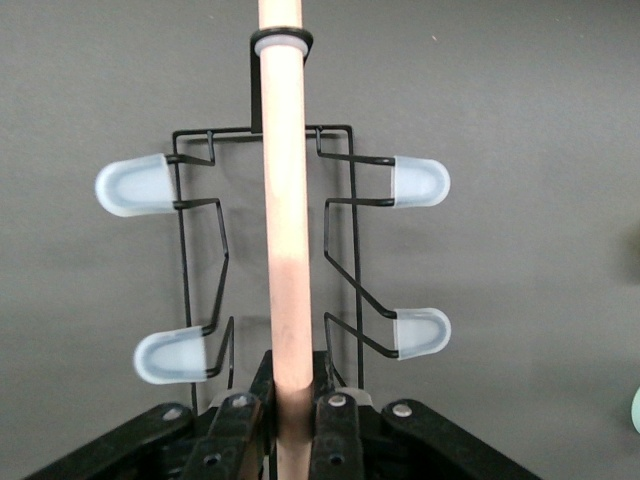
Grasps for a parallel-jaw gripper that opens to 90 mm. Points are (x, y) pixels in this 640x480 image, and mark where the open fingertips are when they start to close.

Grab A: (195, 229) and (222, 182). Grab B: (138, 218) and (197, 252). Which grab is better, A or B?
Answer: A

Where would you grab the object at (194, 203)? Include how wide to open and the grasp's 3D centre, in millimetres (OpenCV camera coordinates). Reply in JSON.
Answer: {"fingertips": [[172, 193], [231, 214]], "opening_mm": 46, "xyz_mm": [-91, -30, 293]}

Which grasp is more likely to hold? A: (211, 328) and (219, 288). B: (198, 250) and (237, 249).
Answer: A

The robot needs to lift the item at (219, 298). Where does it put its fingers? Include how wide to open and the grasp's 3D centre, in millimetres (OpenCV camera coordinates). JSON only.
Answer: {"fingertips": [[203, 304], [232, 308]], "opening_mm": 22, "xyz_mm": [-81, 48, 299]}

